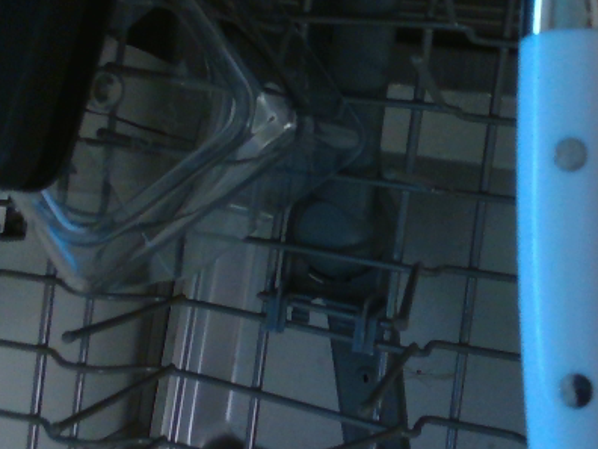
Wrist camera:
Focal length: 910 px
Question: Is the spot at <387, 274> in front of the spot at <483, 100>, as seen from the camera? Write 1 for yes and 0 for no.
Answer: 1

Question: At what distance from the camera does the spot at <459, 377> appear (cm)? No need to be exact.
Answer: 37

Question: Looking at this photo, what's the depth of the spot at <352, 268> (cm)? No need to be exact.
Answer: 39

Question: Which is closer to the camera if you compare the spot at <239, 61> and the spot at <443, 204>?
Answer: spot at <239, 61>

Question: How far off is the spot at <483, 100> from the spot at <387, 274> (cm)? No need to be exact.
Answer: 38

Question: Tell me the distance from the viewpoint to the spot at <165, 210>. Answer in cm. No need to be exact.
Answer: 32

